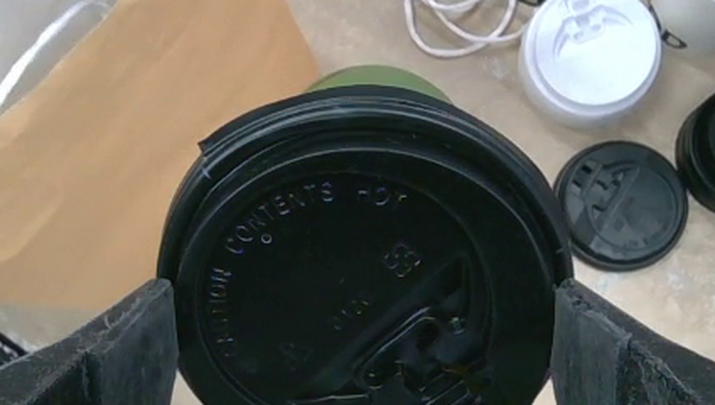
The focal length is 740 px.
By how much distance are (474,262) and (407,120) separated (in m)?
0.031

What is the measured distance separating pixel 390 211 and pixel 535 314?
1.41 inches

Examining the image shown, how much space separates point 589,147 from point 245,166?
402mm

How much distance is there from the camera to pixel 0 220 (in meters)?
0.298

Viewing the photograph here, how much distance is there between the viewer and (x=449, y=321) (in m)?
0.148

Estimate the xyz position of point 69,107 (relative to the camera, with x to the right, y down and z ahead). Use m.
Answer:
(-0.112, -0.037, 0.288)

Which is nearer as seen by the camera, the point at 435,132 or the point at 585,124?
the point at 435,132

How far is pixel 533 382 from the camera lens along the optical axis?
14.8 centimetres

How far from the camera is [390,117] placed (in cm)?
13.7

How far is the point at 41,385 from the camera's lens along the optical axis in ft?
0.295

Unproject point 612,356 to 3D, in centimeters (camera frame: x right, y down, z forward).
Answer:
(3.8, 2.3, 10.6)

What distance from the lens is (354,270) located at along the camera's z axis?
0.476 ft

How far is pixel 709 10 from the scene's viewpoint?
0.423 m

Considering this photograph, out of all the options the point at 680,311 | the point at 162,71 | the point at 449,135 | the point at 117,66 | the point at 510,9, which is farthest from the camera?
the point at 510,9

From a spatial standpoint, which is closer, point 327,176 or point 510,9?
point 327,176

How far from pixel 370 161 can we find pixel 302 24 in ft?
1.438

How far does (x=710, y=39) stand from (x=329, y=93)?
40.4 centimetres

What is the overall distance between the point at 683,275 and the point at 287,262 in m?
0.414

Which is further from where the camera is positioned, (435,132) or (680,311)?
(680,311)

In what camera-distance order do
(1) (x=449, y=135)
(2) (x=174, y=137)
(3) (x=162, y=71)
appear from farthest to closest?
(2) (x=174, y=137) > (3) (x=162, y=71) > (1) (x=449, y=135)

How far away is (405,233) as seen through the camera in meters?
0.143

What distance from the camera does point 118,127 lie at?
0.316 metres

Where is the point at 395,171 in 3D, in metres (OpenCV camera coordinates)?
(0.007, -0.006, 0.138)
